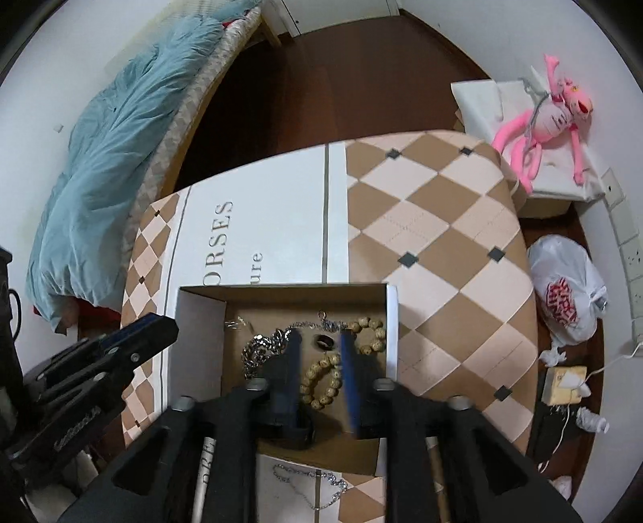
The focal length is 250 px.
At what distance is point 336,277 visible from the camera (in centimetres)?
22.5

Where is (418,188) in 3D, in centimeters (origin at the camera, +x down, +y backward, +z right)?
(-8.4, -22.0, 9.8)

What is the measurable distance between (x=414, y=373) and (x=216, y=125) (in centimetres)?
153.7

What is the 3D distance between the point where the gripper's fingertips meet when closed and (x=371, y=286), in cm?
4.4

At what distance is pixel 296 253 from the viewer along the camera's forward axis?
0.246 m

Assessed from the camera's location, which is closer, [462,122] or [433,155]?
[433,155]

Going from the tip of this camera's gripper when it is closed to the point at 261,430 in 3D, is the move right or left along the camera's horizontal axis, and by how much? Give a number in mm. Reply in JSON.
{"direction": "left", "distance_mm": 19}

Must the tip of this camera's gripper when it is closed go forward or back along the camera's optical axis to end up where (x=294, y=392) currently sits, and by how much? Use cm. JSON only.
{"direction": "back", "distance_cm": 5.2}

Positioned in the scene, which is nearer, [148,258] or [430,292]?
[430,292]

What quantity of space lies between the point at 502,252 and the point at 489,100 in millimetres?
654

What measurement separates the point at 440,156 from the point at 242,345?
11.32 inches

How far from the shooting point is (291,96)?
103.8 centimetres

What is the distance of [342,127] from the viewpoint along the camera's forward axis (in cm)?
87.1

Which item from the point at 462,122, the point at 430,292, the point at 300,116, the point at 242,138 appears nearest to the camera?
the point at 430,292

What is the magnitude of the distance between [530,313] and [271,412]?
0.217 metres

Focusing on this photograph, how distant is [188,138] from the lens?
1.894ft

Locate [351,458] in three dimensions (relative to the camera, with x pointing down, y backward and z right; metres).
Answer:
(0.124, -0.132, 0.021)

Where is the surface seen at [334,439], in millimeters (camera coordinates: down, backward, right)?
(133, -167, 12)

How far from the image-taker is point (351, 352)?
0.100 metres

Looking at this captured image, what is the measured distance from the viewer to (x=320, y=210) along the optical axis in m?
0.250

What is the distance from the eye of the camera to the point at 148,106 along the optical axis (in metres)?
0.410

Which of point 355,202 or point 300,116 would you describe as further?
point 300,116

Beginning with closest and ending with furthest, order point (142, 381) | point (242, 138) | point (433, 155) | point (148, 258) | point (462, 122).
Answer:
1. point (433, 155)
2. point (142, 381)
3. point (148, 258)
4. point (462, 122)
5. point (242, 138)

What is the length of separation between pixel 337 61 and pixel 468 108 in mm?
988

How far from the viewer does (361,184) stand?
243 mm

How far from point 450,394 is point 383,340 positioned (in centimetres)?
7.6

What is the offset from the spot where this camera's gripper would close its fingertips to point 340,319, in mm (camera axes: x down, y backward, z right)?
(3, -83, 17)
